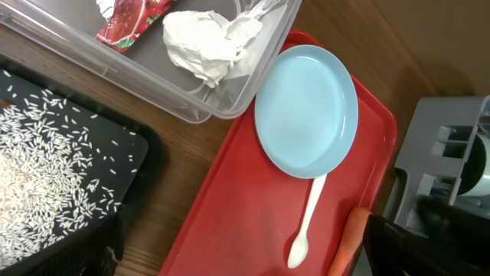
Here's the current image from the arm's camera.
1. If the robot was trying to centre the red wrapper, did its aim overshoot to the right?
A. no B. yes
B. yes
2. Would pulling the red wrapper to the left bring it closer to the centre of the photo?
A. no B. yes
A. no
